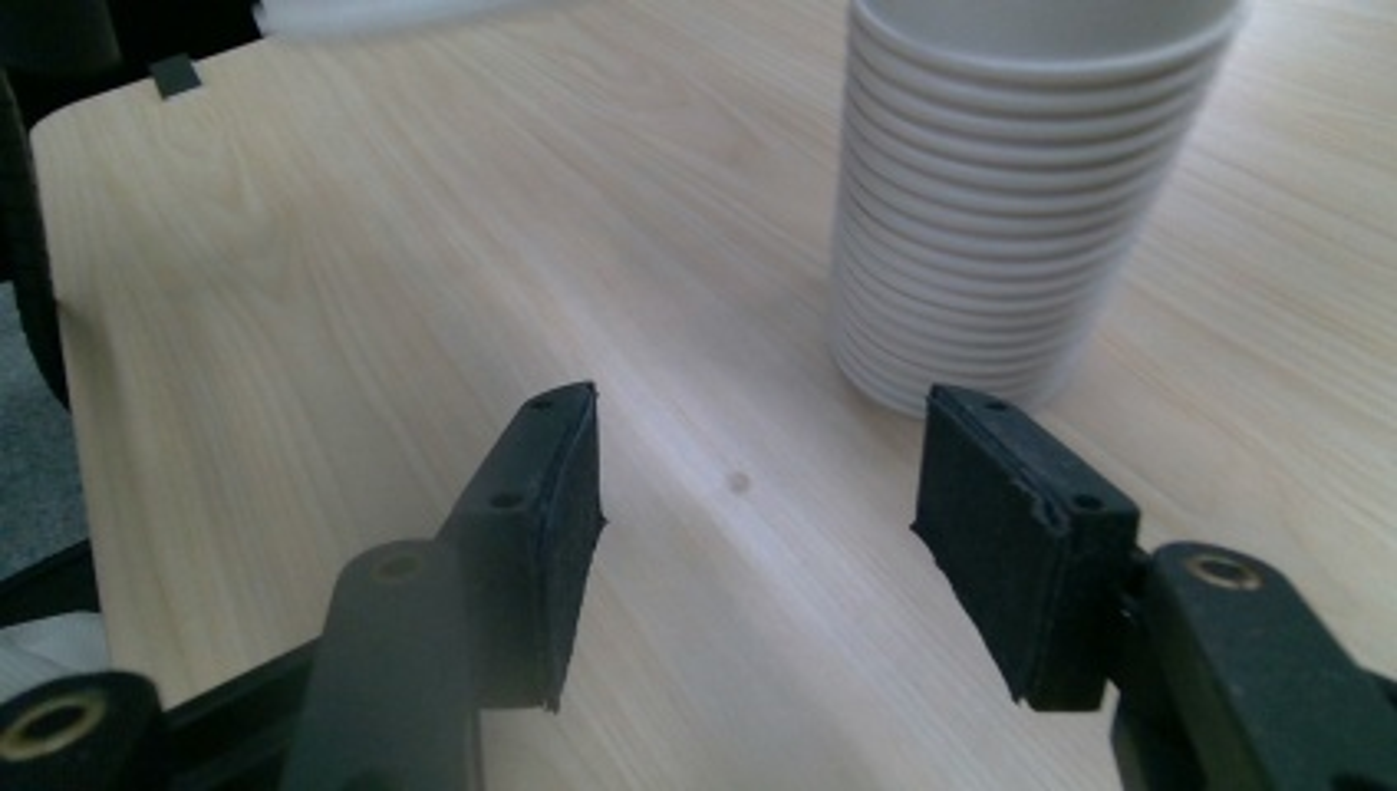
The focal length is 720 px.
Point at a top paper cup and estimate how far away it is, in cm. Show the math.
Position in the image: (1036, 41)
Edge pixels: (878, 42), (1227, 42)
Span in pixels = 1227 - 878 = 349 px
True span ≈ 5.9 cm
Distance = focal length × true span / span in pixels = 720 × 5.9 / 349 = 12.2 cm
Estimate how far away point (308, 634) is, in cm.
17.4
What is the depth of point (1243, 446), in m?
0.183
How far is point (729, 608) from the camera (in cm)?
16.8
